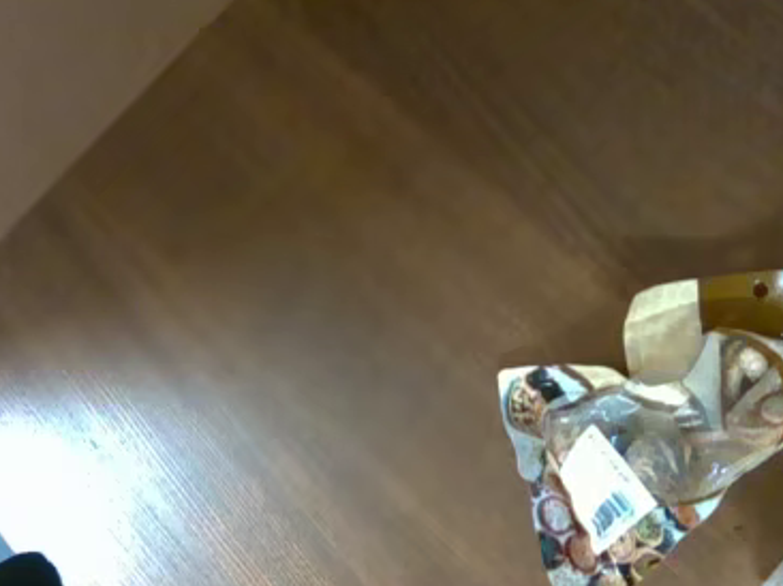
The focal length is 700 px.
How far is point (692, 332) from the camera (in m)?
0.375
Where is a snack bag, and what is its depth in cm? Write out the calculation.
Location: (760, 345)
Endpoints: (652, 289), (751, 466)
Apparent size = sqrt((751 - 652)**2 + (466 - 289)**2) = 203 px
Actual size ~ 10.5 cm
Depth = focal length * actual size / apparent size = 700 * 10.5 / 203 = 36.2 cm
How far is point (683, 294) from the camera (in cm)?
37.8
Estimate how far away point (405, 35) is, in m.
0.467
